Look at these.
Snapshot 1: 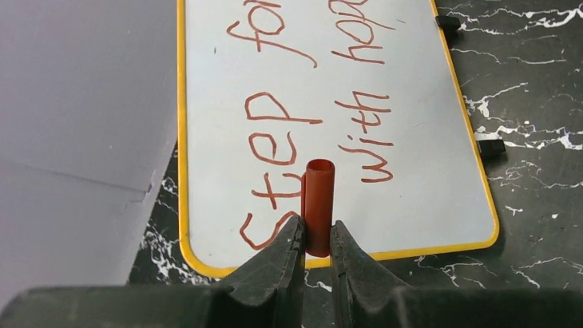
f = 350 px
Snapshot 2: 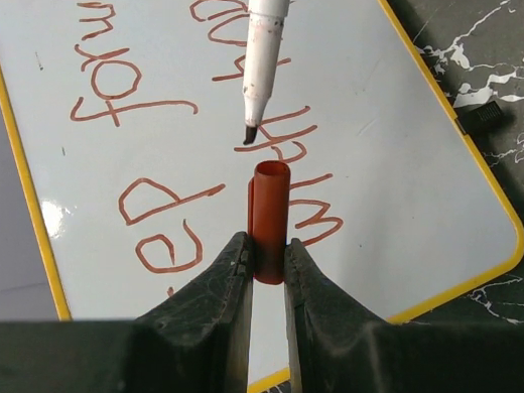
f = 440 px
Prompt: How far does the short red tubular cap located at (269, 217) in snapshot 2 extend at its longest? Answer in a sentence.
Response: It's about 0.040 m long.

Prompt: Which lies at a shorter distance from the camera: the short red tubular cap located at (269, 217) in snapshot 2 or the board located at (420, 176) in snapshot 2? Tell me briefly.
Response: Going with the short red tubular cap.

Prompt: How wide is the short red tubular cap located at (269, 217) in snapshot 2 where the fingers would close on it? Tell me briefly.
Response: Something like 0.012 m.

